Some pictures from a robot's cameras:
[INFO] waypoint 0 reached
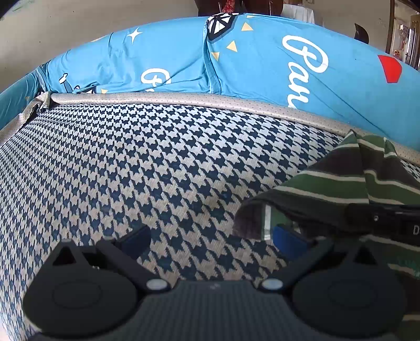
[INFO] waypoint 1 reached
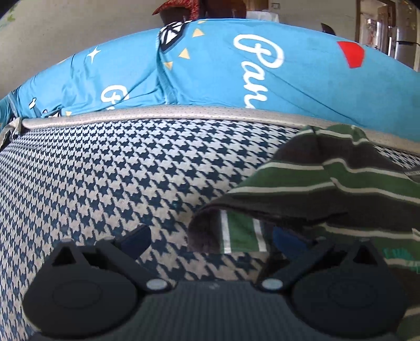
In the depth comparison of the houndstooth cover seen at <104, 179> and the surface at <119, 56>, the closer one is the houndstooth cover seen at <104, 179>.
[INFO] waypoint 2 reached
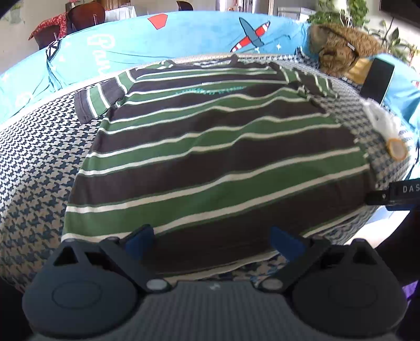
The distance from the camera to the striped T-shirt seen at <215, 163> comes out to 20 centimetres.
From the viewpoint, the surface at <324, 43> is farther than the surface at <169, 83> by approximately 8 centimetres.
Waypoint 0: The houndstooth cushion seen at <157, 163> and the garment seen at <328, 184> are 20 centimetres apart.
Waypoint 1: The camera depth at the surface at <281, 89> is 29 centimetres.
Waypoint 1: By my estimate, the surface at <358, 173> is 19 centimetres from the camera.
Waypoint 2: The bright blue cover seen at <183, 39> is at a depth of 46 centimetres.
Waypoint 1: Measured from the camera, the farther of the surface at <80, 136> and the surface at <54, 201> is the surface at <80, 136>.
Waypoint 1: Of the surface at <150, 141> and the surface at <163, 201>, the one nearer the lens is the surface at <163, 201>.
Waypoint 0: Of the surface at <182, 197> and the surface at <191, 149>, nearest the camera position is the surface at <182, 197>.
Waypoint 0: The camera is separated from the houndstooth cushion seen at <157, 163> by 24 centimetres.
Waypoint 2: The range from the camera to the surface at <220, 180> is 18 centimetres.
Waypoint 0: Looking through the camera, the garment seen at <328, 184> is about 18 centimetres away.
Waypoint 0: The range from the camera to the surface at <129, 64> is 36 centimetres.
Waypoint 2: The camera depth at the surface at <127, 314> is 4 centimetres.
